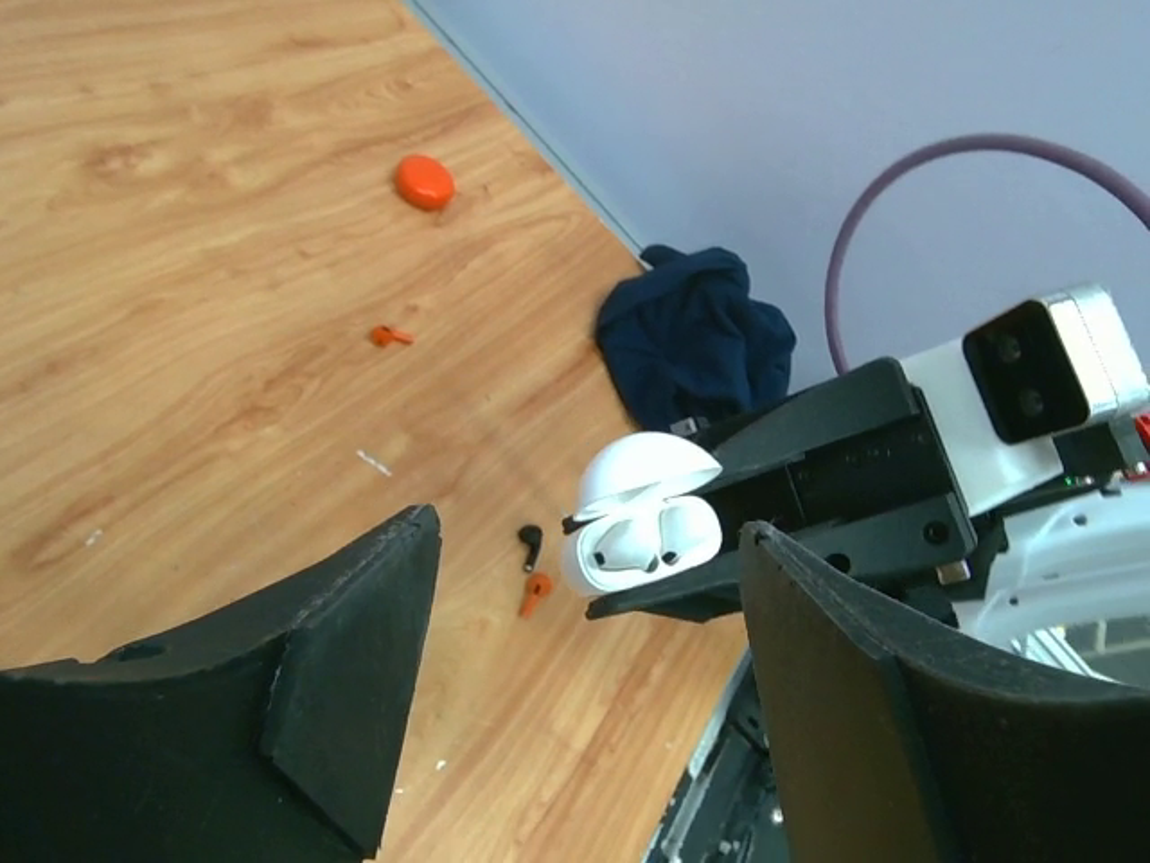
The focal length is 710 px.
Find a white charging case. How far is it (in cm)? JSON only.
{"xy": [640, 477], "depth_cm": 18.8}
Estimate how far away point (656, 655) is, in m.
0.51
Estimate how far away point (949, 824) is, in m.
0.06
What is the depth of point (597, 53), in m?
0.72
